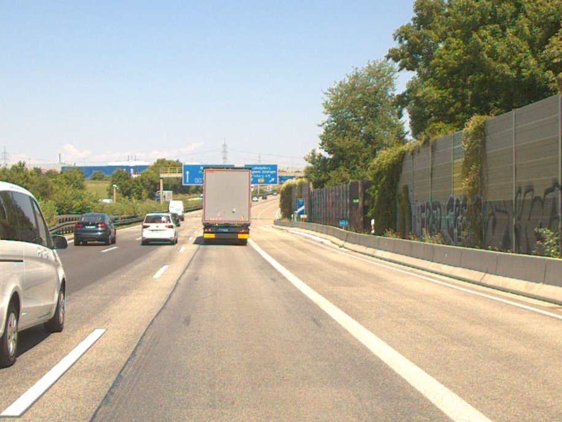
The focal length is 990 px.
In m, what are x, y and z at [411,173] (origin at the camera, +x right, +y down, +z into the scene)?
(6.03, -1.63, 45.80)

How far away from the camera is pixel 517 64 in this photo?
35529 mm

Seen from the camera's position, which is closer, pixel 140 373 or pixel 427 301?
pixel 140 373

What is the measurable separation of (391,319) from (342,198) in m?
49.9

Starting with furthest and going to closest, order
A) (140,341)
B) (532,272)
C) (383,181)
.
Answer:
(383,181), (532,272), (140,341)

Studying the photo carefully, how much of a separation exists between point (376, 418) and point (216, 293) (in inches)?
475

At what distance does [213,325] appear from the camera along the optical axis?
45.8 feet

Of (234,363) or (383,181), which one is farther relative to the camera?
(383,181)

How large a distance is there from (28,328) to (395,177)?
128 ft

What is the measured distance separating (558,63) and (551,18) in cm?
190

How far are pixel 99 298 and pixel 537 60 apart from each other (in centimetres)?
2193

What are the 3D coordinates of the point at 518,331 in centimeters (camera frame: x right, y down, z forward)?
(330, 160, 1386)

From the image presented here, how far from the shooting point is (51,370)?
974 centimetres

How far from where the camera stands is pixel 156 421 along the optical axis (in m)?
7.45

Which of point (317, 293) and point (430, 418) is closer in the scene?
point (430, 418)

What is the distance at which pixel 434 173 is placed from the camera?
135ft

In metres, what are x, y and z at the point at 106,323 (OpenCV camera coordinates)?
(-2.49, 1.53, 13.95)

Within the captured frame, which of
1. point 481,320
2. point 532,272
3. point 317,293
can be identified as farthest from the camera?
point 532,272

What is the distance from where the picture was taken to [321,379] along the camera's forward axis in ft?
31.0

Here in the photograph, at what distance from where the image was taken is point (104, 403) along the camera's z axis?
801 cm

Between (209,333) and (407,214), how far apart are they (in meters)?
33.7

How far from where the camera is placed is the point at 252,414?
300 inches

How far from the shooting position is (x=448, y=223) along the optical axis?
3871cm
